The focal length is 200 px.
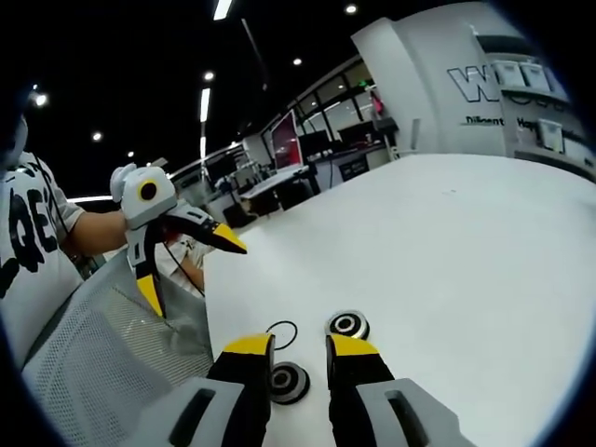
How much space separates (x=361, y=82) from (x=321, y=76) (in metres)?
0.72

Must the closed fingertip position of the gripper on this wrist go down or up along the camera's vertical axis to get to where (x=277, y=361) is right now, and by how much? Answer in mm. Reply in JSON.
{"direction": "down", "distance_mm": 70}

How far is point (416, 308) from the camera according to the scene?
0.17 meters

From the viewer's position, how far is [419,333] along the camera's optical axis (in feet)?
0.48

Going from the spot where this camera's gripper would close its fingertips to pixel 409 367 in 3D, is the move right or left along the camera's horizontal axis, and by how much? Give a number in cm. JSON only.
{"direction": "right", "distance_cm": 8.9}

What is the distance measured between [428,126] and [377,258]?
2.11 metres

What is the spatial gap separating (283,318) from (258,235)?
36.8 cm

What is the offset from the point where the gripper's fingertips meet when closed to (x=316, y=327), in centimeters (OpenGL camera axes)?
(1.4, -4.0, -8.0)

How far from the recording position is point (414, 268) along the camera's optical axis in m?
0.23

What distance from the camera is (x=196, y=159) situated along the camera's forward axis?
14.255ft

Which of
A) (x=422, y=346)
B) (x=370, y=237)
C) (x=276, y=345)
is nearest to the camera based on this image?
(x=422, y=346)

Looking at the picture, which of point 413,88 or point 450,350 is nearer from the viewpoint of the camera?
point 450,350

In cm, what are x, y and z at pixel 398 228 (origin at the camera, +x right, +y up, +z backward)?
(18.1, 1.6, -33.1)

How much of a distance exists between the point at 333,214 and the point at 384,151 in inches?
83.70

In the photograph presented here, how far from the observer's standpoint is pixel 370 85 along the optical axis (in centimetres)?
241.6

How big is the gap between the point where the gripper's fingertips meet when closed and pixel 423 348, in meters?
0.11

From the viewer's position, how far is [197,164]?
4.18 metres

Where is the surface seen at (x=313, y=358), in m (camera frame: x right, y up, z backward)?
(0.014, -0.121, -0.169)

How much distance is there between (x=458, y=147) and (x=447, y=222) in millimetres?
1952

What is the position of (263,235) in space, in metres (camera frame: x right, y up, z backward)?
(-0.105, 0.006, -0.559)

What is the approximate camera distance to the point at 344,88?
2.83m

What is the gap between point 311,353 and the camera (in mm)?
176

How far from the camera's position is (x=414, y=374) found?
11.3 cm

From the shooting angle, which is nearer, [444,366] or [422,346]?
[444,366]

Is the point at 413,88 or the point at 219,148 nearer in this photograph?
the point at 413,88

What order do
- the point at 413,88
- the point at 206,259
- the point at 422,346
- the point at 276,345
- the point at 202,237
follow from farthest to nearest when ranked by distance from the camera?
the point at 413,88, the point at 206,259, the point at 202,237, the point at 276,345, the point at 422,346

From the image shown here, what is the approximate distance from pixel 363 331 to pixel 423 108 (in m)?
2.30
